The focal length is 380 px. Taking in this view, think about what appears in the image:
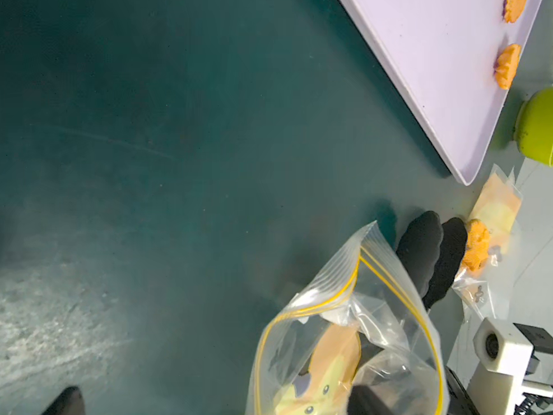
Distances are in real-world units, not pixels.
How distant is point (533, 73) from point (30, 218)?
70.9cm

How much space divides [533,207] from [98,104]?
854mm

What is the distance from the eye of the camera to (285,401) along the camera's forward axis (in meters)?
0.230

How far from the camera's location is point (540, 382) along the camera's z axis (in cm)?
32.1

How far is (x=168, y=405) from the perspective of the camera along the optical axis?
0.175 meters

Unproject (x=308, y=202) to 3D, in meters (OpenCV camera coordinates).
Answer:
(0.016, -0.003, 0.224)

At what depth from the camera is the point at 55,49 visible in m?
0.096

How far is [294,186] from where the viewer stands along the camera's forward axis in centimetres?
20.8

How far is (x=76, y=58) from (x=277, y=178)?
0.112m

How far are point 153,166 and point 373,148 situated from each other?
0.176m

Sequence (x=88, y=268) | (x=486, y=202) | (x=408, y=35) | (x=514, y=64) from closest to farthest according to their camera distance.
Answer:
1. (x=88, y=268)
2. (x=408, y=35)
3. (x=514, y=64)
4. (x=486, y=202)

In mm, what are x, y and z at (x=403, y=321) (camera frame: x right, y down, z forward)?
(78, 67, 258)

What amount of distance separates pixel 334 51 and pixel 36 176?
158mm

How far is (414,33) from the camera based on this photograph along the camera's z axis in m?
0.265

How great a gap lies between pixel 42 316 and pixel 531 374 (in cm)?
34.1

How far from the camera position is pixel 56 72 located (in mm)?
98

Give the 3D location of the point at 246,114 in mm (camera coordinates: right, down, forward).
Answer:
(-14, -38, 164)

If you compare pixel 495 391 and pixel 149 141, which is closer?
pixel 149 141

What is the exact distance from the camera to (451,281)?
1.362 ft

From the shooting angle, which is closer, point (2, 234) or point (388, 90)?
point (2, 234)

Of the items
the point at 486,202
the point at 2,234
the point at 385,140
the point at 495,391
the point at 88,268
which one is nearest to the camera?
the point at 2,234

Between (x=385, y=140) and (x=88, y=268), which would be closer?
(x=88, y=268)

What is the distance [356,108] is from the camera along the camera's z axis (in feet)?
0.780
